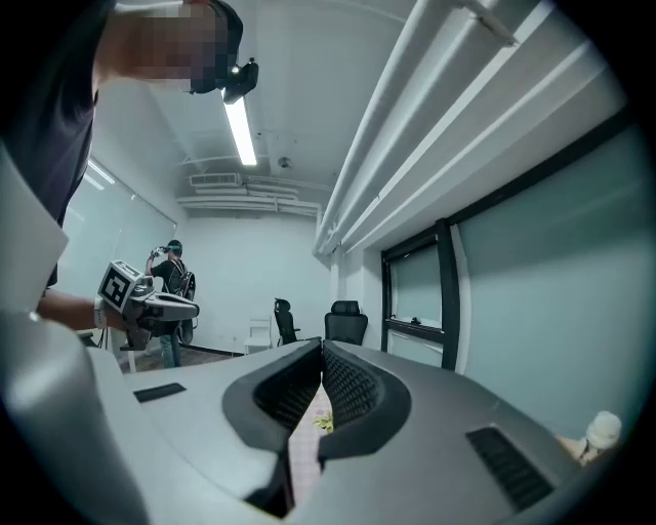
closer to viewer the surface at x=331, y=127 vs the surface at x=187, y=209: the surface at x=331, y=127
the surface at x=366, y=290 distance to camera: 1.80 m
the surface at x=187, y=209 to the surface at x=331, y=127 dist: 3.22 m
